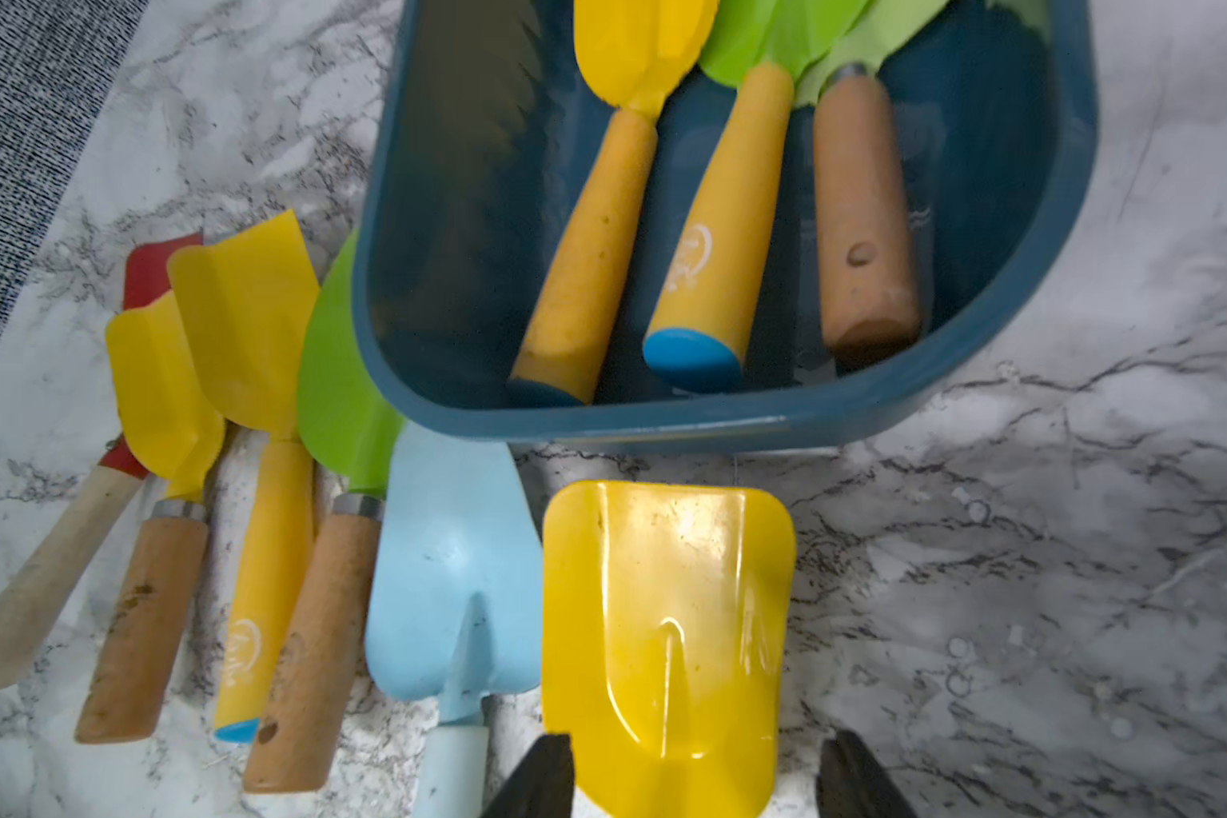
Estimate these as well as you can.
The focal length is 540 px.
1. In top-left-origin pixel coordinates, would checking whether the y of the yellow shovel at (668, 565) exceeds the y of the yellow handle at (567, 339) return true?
yes
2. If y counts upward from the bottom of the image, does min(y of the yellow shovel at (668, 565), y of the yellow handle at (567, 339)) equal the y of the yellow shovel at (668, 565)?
yes
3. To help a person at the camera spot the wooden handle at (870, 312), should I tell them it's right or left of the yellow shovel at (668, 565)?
right
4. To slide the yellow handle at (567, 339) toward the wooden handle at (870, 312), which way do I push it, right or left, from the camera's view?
right
